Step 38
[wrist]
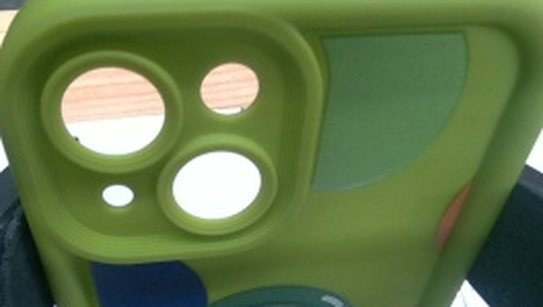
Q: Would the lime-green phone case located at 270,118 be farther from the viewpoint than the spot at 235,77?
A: no
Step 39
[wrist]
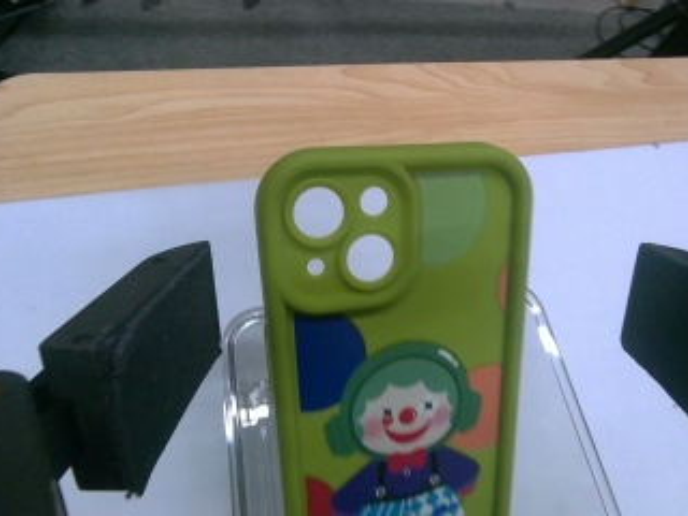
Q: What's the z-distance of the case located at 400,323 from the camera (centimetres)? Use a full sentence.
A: The case located at 400,323 sits 13.2 cm from the camera.
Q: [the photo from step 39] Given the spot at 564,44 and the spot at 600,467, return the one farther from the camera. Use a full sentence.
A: Given the spot at 564,44 and the spot at 600,467, the farther one from the lens is the spot at 564,44.
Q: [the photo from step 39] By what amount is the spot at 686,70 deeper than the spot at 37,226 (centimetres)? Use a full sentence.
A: The depth gap between the spot at 37,226 and the farther spot at 686,70 is 15.7 cm.
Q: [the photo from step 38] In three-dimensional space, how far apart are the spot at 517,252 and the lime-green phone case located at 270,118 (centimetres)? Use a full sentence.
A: A string stretched from the spot at 517,252 to the lime-green phone case located at 270,118 would measure 5.0 cm.
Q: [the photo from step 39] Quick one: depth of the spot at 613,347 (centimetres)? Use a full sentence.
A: The spot at 613,347 has a depth from the camera of 22.8 cm.
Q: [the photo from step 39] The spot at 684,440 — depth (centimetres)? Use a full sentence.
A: Measured from the camera, the spot at 684,440 is 21.0 cm away.
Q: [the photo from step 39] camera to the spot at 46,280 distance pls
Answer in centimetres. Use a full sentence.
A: The estimated depth of the spot at 46,280 from the camera is 20.9 cm.
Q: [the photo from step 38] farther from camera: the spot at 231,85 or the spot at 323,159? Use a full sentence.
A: Measured from the camera, the farther of the spot at 231,85 and the spot at 323,159 is the spot at 231,85.
